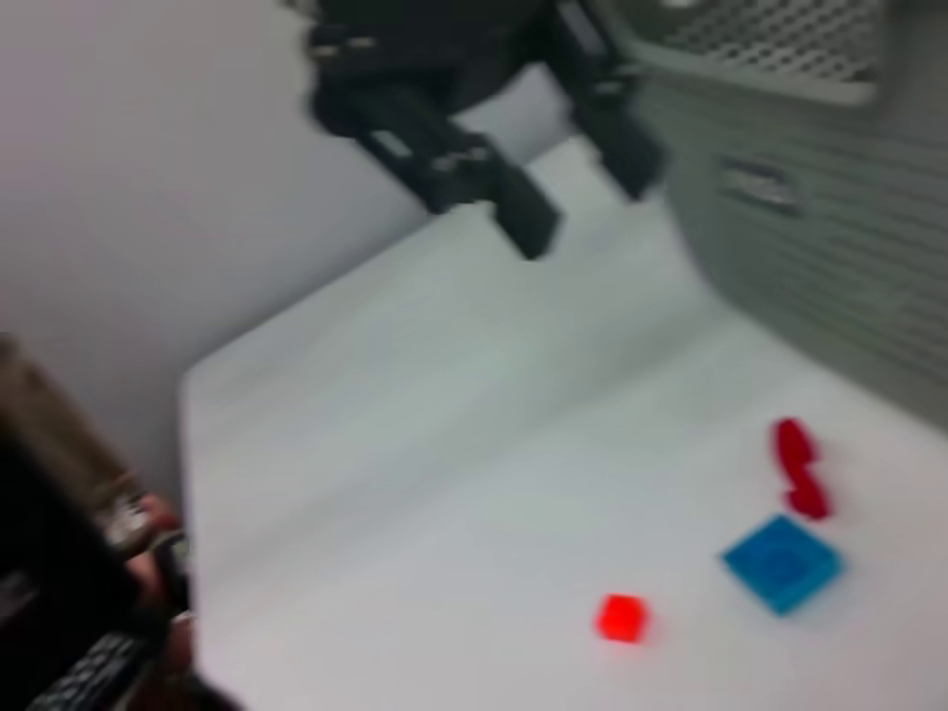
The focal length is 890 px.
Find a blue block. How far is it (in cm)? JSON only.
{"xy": [785, 563], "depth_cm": 33.8}
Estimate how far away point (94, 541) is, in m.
0.736
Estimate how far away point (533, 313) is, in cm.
59.4
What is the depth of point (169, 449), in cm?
84.0
